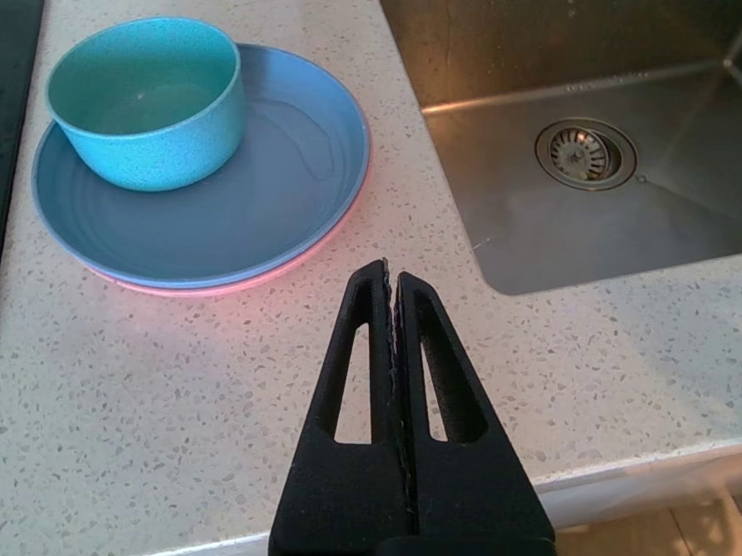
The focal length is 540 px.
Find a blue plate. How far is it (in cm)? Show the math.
Position in the image: (204, 234)
Endpoints: (58, 240), (362, 113)
Size in the image = √((362 − 58)² + (240 − 113)²) = 329 px
Physical size ≈ 19.7 cm
Distance from the camera = focal length × physical size ÷ size in the image = 540 × 19.7 ÷ 329 = 32.3 cm
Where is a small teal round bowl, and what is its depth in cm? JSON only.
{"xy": [145, 86], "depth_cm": 36.8}
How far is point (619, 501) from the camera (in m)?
0.321
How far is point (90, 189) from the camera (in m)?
0.340
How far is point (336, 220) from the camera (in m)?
0.298
